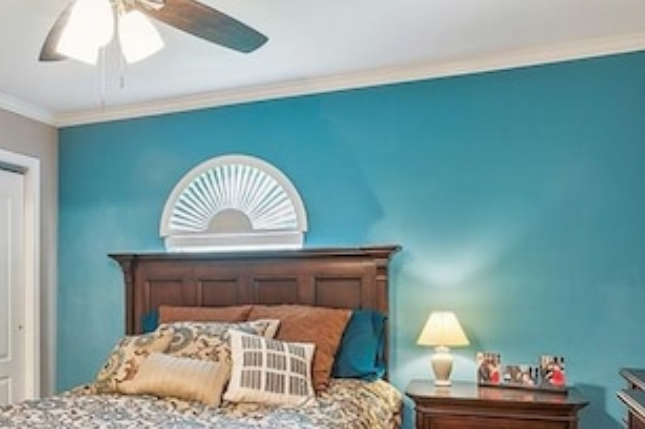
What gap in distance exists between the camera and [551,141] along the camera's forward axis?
348cm

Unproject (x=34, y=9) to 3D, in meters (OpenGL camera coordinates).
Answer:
(-1.20, 0.85, -2.57)

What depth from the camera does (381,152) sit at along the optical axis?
368 centimetres

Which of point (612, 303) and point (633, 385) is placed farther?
point (612, 303)

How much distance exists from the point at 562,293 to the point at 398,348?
0.84 metres

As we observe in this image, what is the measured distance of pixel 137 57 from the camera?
2.04m

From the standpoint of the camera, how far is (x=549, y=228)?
3.44m

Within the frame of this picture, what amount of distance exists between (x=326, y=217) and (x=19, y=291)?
2.03m

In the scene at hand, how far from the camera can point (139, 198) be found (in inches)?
159

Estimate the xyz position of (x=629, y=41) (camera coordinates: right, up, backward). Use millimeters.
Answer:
(1396, 790, -3401)

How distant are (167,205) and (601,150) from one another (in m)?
2.39

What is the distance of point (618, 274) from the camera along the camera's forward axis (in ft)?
11.0

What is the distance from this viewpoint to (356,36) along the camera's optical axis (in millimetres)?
3139

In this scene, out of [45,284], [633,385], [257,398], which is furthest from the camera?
[45,284]

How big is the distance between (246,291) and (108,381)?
1.06 meters

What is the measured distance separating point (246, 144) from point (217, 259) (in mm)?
725

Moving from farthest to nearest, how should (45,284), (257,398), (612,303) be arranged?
(45,284), (612,303), (257,398)

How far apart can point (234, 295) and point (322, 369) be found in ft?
2.73

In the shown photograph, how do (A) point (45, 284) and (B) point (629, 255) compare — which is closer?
(B) point (629, 255)

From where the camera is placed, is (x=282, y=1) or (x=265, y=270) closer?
(x=282, y=1)

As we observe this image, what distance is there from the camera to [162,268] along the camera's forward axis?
152 inches

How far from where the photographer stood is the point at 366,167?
369 cm

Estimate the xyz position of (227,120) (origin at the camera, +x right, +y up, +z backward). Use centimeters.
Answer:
(-60, 56, -393)
